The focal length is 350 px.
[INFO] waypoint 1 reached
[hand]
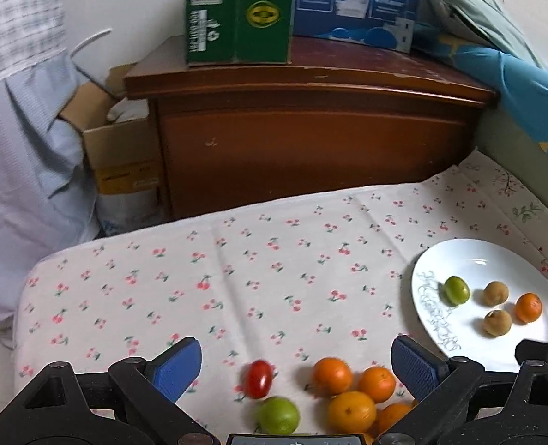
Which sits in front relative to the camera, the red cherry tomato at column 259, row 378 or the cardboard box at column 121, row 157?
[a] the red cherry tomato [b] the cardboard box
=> [a] the red cherry tomato
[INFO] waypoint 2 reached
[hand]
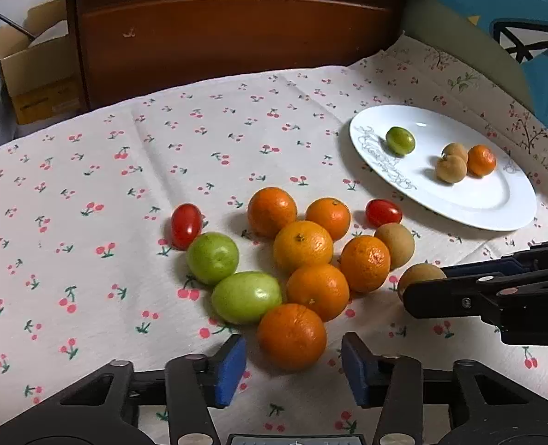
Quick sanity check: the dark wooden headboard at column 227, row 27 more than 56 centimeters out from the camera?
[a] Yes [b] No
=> [b] No
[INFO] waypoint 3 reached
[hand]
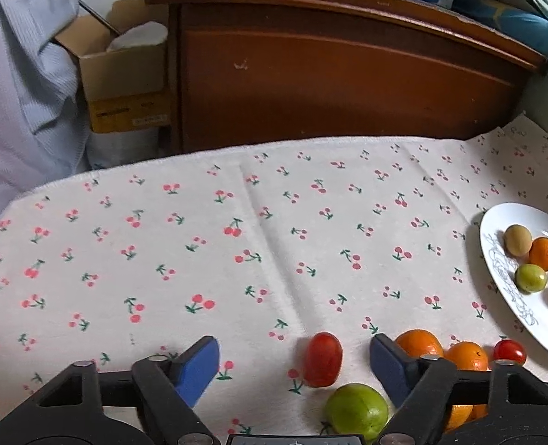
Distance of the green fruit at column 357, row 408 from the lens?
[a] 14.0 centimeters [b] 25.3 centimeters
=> [a] 14.0 centimeters
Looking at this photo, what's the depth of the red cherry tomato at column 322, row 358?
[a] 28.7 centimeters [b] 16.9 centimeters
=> [b] 16.9 centimeters
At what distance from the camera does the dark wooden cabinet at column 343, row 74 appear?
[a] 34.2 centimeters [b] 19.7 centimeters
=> [a] 34.2 centimeters
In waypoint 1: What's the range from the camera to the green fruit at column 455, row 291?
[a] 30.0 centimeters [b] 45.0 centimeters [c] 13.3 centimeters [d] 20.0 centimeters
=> [a] 30.0 centimeters
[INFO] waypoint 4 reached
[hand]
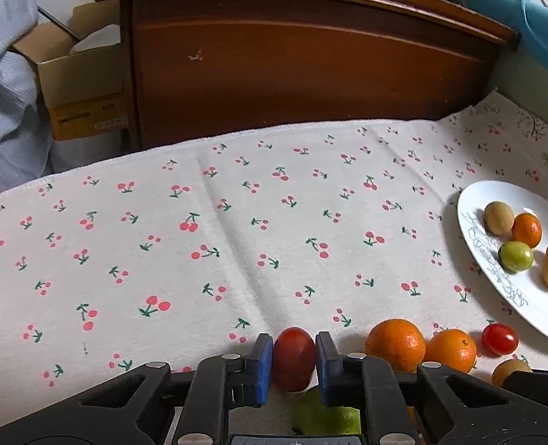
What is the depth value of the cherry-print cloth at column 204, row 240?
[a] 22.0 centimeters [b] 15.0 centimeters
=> [a] 22.0 centimeters
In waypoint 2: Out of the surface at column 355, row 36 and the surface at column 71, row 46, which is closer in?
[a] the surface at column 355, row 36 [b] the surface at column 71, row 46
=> [b] the surface at column 71, row 46
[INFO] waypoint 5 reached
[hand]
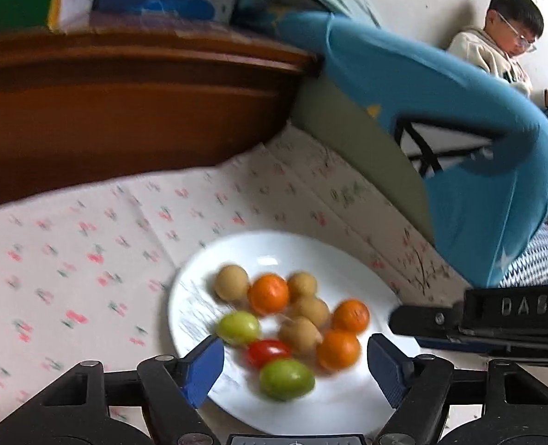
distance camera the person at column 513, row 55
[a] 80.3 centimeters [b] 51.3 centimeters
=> [a] 80.3 centimeters
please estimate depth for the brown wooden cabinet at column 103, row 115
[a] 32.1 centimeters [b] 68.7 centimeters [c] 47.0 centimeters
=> [a] 32.1 centimeters
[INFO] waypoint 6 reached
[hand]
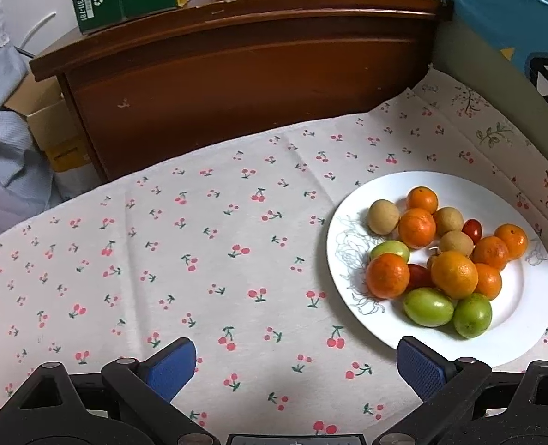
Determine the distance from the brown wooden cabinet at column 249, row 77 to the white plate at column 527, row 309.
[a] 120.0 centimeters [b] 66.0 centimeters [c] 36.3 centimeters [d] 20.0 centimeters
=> [c] 36.3 centimeters
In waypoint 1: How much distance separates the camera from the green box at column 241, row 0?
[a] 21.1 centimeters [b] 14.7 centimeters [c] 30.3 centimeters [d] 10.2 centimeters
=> [c] 30.3 centimeters
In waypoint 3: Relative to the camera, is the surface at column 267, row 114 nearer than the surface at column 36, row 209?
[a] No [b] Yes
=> [a] No
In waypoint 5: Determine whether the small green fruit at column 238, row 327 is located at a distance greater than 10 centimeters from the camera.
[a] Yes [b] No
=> [a] Yes
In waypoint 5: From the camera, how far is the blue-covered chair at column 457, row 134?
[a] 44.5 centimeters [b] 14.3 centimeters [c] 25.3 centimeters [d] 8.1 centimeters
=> [c] 25.3 centimeters
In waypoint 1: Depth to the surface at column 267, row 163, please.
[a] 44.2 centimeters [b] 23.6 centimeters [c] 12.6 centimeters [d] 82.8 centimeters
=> [a] 44.2 centimeters
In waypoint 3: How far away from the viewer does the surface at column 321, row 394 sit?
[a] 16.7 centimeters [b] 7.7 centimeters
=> [a] 16.7 centimeters
